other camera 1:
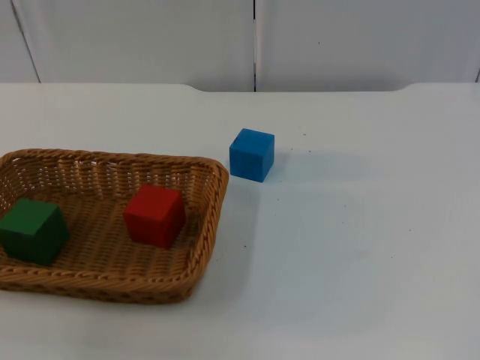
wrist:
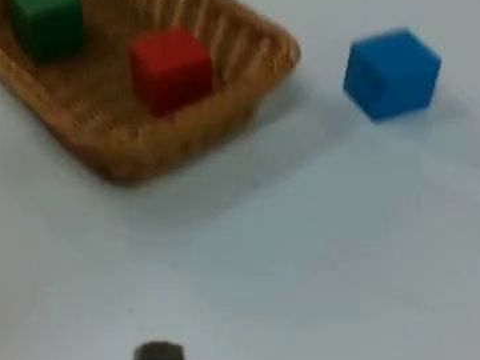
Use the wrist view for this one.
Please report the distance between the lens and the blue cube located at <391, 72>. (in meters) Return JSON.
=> {"answer_m": 0.606}
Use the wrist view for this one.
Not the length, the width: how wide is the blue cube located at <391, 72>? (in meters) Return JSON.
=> {"answer_m": 0.077}
